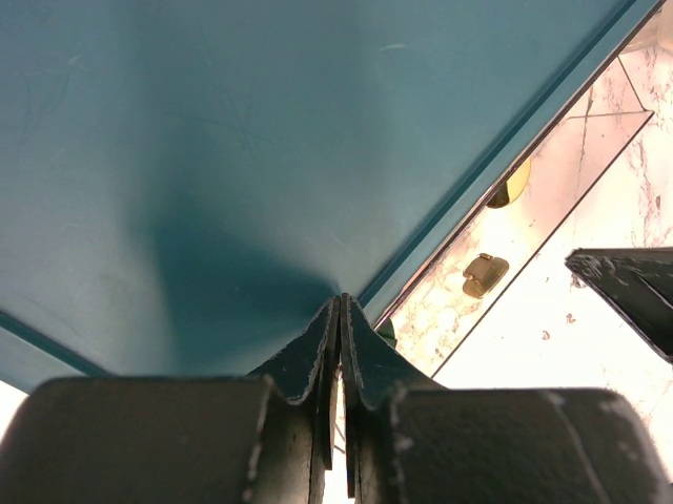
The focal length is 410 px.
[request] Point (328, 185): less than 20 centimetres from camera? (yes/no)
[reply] yes
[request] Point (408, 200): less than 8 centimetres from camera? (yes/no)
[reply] no
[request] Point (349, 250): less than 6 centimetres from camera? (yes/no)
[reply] no
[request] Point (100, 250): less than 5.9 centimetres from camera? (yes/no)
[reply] no
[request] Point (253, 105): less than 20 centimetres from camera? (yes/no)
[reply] yes
